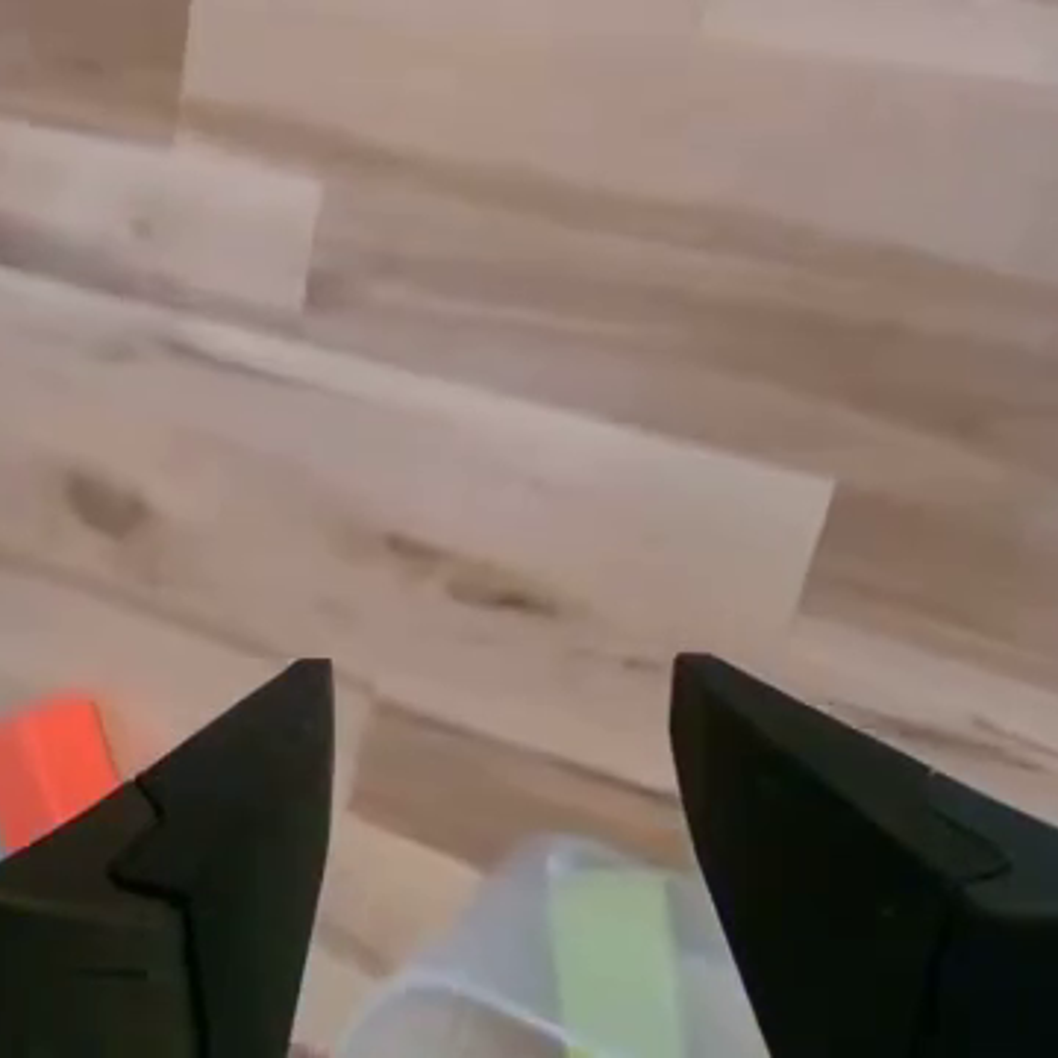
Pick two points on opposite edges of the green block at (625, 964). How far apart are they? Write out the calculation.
Physical size ≈ 3.1 cm
Opposite edges: (556, 970), (676, 960)
Size in the image = √((676 − 556)² + (970 − 960)²) = 120 px
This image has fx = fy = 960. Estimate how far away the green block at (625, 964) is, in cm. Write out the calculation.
Distance = focal length × physical size / size in the image = 960 × 3.1 / 120 = 24.8 cm
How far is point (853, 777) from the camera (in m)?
0.075
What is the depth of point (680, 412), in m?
0.231
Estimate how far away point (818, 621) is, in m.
0.227
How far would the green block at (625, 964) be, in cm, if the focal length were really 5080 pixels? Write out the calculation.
Distance = focal length × physical size / size in the image = 5080 × 3.1 / 120 = 131.2 cm
